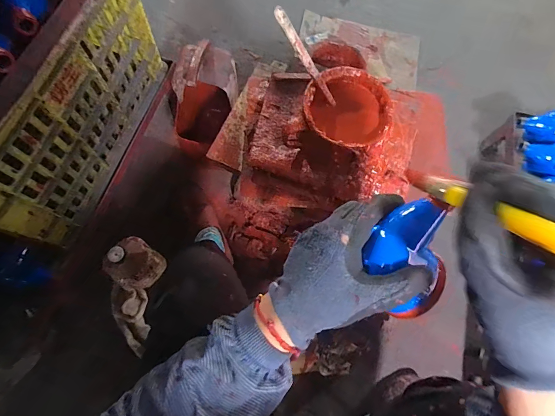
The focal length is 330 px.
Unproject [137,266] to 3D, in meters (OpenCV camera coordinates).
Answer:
(-0.300, 0.126, 0.722)

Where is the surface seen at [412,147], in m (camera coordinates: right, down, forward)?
(0.263, -0.116, 0.649)

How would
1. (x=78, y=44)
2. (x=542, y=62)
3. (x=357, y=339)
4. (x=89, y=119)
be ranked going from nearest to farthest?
1. (x=78, y=44)
2. (x=89, y=119)
3. (x=357, y=339)
4. (x=542, y=62)

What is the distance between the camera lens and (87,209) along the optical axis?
79.5cm

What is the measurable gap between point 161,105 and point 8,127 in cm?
55.9

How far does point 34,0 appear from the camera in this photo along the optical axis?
50.3cm

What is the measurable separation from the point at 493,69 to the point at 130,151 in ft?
4.27

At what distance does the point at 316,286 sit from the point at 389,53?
45.30 inches

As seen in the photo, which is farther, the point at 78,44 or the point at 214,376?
the point at 78,44

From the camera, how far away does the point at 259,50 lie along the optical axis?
1.26 metres

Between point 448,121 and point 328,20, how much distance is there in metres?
0.59

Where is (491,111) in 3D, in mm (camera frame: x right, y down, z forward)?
(747, -337, 1165)

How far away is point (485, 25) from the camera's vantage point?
1257mm

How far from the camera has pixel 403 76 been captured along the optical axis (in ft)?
3.84

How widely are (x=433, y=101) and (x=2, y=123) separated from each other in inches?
30.79

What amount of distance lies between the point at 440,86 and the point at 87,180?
1229mm

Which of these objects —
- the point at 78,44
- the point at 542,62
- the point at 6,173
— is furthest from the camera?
the point at 542,62

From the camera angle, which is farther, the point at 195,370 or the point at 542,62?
the point at 542,62

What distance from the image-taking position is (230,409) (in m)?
0.30

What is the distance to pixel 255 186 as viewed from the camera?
639 mm

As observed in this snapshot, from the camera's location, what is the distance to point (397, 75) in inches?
46.10

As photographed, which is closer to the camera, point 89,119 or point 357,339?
point 89,119

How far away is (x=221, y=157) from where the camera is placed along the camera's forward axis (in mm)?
707
